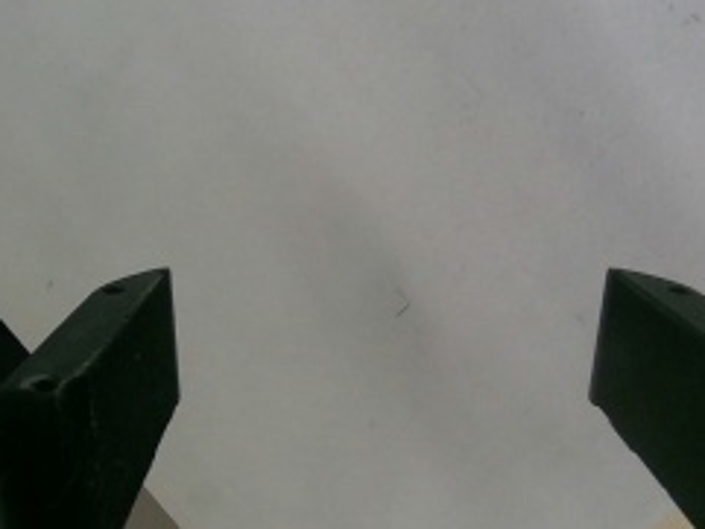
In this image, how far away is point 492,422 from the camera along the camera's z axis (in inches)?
7.78

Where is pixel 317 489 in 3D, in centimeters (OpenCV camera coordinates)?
(-1.1, 7.1, 19.9)

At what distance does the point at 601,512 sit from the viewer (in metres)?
0.20

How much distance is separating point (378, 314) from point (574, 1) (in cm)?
10.8

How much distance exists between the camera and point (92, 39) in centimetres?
18.8

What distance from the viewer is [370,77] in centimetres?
18.9

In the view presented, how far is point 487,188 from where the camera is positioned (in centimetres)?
19.2

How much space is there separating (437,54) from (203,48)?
69 mm

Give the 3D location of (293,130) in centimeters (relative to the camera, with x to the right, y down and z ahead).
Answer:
(-1.8, -4.0, 19.0)

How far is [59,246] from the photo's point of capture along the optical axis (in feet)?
0.64

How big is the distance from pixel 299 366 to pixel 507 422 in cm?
6.6

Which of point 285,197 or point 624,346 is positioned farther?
point 285,197

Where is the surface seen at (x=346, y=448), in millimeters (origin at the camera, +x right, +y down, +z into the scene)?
(-2, 58, 198)

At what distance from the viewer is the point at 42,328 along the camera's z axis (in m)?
0.20

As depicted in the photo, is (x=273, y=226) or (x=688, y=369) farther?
(x=273, y=226)

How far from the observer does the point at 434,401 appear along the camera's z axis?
19.7cm

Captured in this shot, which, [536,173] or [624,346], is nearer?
[624,346]

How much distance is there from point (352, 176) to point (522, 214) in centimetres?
5.2

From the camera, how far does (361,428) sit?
0.20 metres

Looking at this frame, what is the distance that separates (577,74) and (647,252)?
5.7 centimetres

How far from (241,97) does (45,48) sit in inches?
2.42
